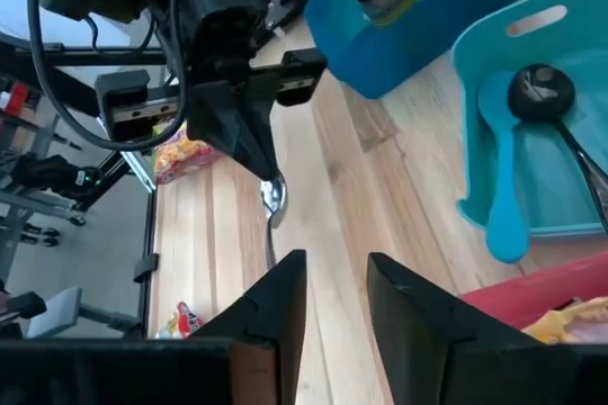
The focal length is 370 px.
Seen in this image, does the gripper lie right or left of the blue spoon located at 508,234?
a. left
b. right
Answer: a
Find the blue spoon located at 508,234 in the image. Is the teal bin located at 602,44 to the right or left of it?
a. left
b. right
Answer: b
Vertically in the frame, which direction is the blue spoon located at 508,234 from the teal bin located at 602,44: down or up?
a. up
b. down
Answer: b
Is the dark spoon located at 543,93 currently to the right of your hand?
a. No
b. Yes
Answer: b
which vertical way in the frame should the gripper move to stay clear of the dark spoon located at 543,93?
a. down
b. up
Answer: a
